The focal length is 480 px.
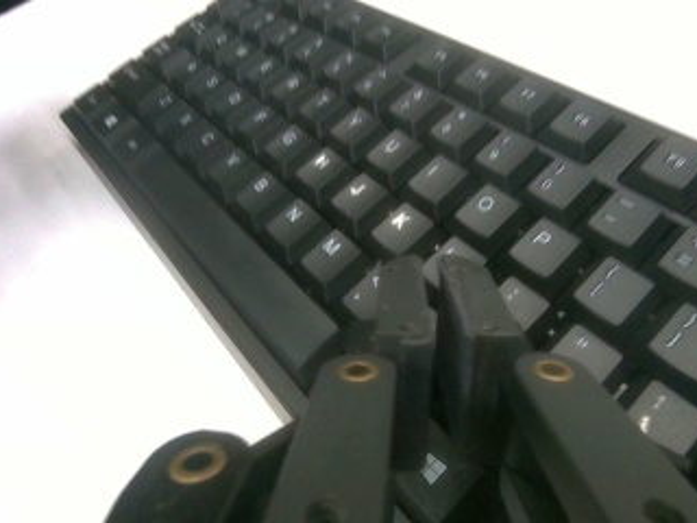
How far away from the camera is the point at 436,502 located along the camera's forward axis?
89 millimetres

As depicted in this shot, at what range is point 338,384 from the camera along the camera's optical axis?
64 millimetres

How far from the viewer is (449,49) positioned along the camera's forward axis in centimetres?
16.5

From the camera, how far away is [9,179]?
234 mm

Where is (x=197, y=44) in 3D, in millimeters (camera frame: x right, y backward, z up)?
(-68, -218, 98)

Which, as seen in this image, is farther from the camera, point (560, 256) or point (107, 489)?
point (107, 489)

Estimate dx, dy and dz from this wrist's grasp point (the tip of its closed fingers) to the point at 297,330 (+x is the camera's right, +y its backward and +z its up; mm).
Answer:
(-31, -15, -12)

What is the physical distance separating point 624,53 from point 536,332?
0.13 metres

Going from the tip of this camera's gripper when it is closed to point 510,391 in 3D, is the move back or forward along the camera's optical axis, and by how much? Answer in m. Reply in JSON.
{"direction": "back", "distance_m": 0.044}

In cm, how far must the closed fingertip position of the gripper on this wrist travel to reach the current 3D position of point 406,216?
2.9

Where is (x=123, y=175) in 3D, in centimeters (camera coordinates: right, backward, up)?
(-8.6, -18.9, 3.3)

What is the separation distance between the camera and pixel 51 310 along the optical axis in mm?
182

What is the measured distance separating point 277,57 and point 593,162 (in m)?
0.13

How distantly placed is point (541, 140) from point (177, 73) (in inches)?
6.15

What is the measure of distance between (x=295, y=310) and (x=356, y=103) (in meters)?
0.08

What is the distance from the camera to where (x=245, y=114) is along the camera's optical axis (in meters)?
0.18

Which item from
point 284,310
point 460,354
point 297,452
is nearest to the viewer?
point 297,452

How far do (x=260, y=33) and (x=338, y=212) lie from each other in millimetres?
110

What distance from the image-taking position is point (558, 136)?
0.13 meters

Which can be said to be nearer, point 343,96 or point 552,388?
point 552,388

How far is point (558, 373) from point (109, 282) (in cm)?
16.5

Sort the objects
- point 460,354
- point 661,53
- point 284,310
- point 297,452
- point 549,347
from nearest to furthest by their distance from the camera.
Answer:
point 297,452 < point 460,354 < point 549,347 < point 284,310 < point 661,53

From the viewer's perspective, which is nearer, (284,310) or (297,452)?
(297,452)

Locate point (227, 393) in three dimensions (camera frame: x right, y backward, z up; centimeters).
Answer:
(-3.5, -14.4, -3.9)

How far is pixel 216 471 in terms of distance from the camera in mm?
55

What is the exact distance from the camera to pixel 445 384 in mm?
85

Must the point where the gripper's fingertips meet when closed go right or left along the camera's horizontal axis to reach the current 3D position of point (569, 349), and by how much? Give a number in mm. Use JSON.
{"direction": "right", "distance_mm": 31}
